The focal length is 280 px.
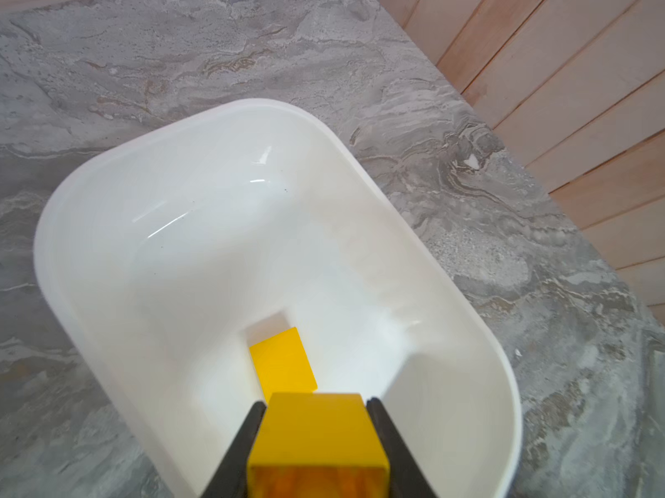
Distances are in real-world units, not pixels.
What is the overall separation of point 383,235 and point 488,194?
0.650 feet

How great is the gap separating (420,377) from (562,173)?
1.211ft

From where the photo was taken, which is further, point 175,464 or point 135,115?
point 135,115

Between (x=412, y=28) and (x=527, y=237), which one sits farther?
(x=412, y=28)

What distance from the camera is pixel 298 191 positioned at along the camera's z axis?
22.5 centimetres

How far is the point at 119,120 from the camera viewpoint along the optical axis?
20.1cm

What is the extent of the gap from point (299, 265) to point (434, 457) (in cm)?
14.5

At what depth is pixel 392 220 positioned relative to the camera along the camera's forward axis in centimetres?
17.7

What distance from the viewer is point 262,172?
0.215 metres

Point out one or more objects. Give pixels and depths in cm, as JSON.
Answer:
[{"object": "yellow lego", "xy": [316, 434], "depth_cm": 7.0}]

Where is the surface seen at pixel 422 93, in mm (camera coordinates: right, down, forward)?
(104, -170, 341)

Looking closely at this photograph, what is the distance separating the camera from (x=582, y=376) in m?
0.283

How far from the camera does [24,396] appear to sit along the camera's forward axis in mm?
134

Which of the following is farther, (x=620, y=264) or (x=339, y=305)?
(x=620, y=264)

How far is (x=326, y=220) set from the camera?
223 millimetres

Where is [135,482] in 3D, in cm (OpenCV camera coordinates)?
(-10.6, 11.8, 14.0)

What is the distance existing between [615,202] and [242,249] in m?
0.474

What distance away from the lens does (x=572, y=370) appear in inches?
11.06
